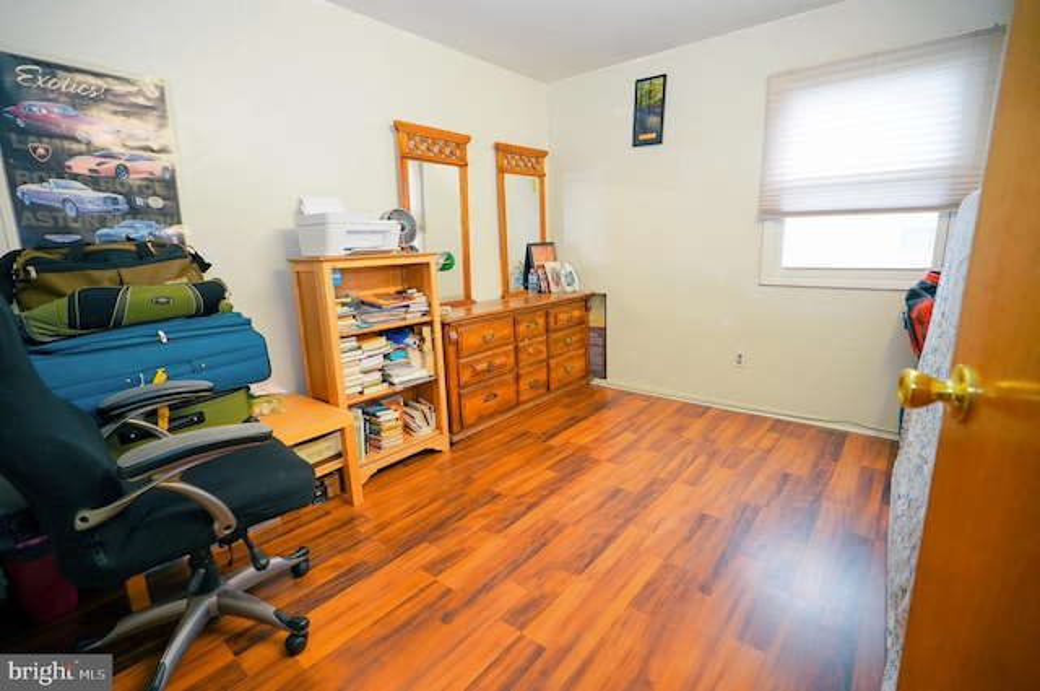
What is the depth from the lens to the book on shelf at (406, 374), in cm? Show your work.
Edge pixels: (385, 380), (427, 371)
True span parallel to the image plane ≈ 23.1 cm
Apparent span = √((427 - 385)² + (380 - 371)²) = 43 px
Focal length ≈ 490 px
Distance from the camera = focal length × true span / apparent span = 490 × 23.1 / 43 = 263.2 cm
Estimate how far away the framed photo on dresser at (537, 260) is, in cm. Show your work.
Edge pixels: (543, 241), (537, 290)
True span parallel to the image plane ≈ 39.1 cm
Apparent span = √((543 - 537)² + (290 - 241)²) = 49 px
Distance from the camera = focal length × true span / apparent span = 490 × 39.1 / 49 = 391.0 cm
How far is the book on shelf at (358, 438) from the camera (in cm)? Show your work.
Edge pixels: (354, 406), (364, 461)
True span parallel to the image plane ≈ 27.9 cm
Apparent span = √((364 - 354)² + (461 - 406)²) = 56 px
Distance from the camera = focal length × true span / apparent span = 490 × 27.9 / 56 = 244.1 cm
